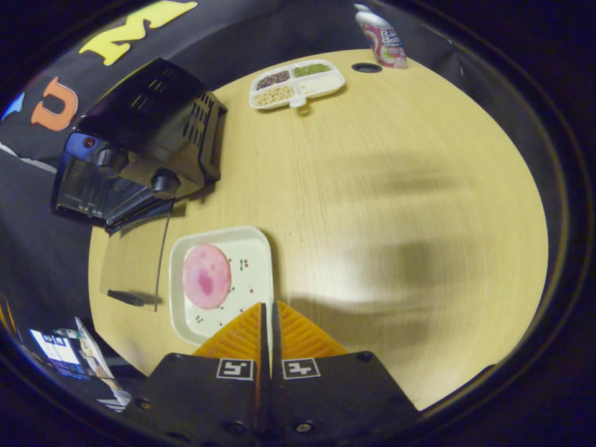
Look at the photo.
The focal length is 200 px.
What distance separates the white plate located at (255, 248) from the table located at (375, 205)?
Options: 269 millimeters | 124 millimeters
124 millimeters
how far away is the table located at (375, 205) from the camera in this shot
Options: 335 millimeters | 169 millimeters
169 millimeters
How far do you reckon pixel (265, 295) is from pixel (363, 231)?
Options: 882 millimeters | 222 millimeters | 111 millimeters | 442 millimeters
111 millimeters
Give an estimate of the distance between pixel (101, 202) and pixel (310, 345).
Options: 319 millimeters | 488 millimeters
488 millimeters
Pixel (341, 220): less than 80 millimeters from camera?
Options: No | Yes
No
Would the white plate located at (255, 248) be more than 100 millimeters from the camera in this shot?
Options: Yes | No
Yes
Pixel (363, 231) nearer to the lens than pixel (207, 224)?
Options: No | Yes
Yes
For this image, determine the depth of pixel (388, 310).
Options: 139 millimeters | 450 millimeters | 250 millimeters
139 millimeters
